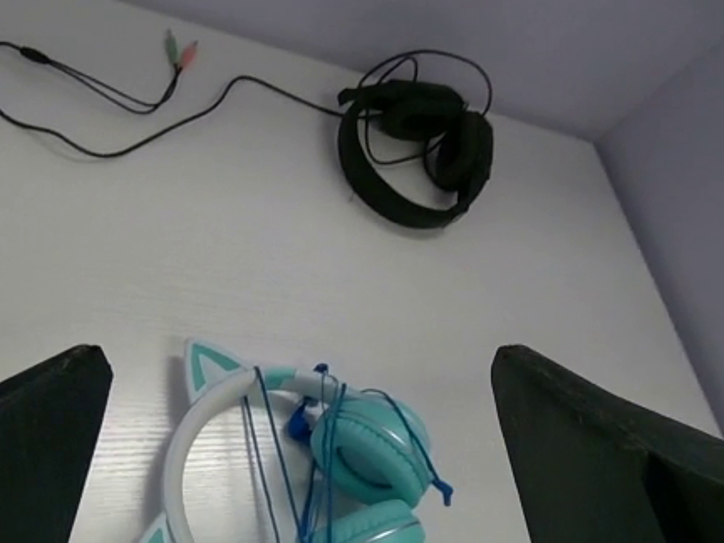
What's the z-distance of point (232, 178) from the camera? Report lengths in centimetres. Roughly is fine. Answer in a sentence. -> Judging by eye, point (232, 178) is 58 cm from the camera.
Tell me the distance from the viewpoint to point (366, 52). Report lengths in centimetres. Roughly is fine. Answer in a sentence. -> In camera coordinates, point (366, 52) has a depth of 75 cm.
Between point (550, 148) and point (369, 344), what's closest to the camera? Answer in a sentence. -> Checking point (550, 148) against point (369, 344), the one with less depth is point (369, 344).
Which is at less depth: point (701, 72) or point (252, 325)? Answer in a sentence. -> In this photo, of point (701, 72) and point (252, 325), the one closer to the camera is point (252, 325).
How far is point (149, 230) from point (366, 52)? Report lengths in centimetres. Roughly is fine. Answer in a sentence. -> The 3D distance between point (149, 230) and point (366, 52) comes to 37 cm.
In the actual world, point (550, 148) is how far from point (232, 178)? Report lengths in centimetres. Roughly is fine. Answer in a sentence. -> The real-world distance between point (550, 148) and point (232, 178) is approximately 50 cm.
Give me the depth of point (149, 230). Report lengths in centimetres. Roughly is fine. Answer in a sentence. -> Point (149, 230) sits 51 cm from the camera.
